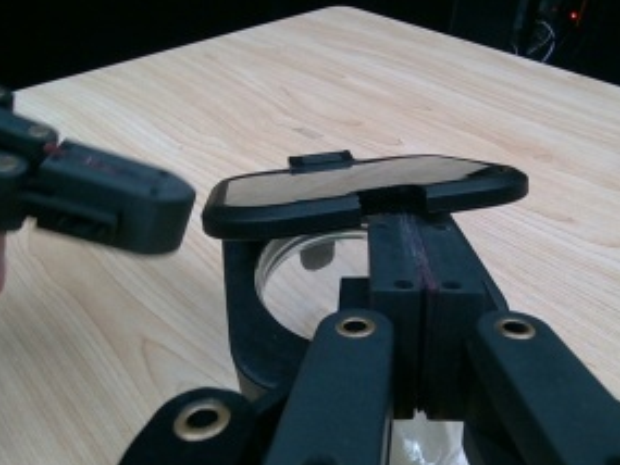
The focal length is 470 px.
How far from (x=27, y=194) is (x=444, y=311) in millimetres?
114

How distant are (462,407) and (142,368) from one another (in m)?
0.167

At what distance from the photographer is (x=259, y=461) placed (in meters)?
0.061

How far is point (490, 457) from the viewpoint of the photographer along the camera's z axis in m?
0.066

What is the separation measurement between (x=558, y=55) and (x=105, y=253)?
1819 mm

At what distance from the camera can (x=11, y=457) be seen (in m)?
0.185

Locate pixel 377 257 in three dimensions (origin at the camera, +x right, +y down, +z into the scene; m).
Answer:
(0.013, 0.005, 0.089)

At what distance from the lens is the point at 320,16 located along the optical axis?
1.954 feet

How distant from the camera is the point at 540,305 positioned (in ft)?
0.732

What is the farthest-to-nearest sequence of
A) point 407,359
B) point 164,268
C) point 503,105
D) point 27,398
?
point 503,105 > point 164,268 > point 27,398 > point 407,359

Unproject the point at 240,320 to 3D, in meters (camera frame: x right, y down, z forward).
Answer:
(-0.014, 0.018, 0.097)

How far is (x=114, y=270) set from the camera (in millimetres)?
259

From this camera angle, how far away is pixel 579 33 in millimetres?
1539

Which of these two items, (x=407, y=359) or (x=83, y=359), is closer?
(x=407, y=359)

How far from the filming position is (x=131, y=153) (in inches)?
13.84

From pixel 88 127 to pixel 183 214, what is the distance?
0.280 m

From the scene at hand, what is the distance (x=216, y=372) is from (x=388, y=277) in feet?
0.475

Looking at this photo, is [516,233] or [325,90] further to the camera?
[325,90]

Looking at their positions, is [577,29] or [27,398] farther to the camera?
[577,29]

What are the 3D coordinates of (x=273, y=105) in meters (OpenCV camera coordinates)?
(-0.030, -0.107, 0.405)

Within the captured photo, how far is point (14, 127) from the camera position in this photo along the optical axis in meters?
0.147

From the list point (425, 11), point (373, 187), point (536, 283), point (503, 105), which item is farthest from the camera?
point (425, 11)

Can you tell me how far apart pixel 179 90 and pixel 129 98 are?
4.1 cm
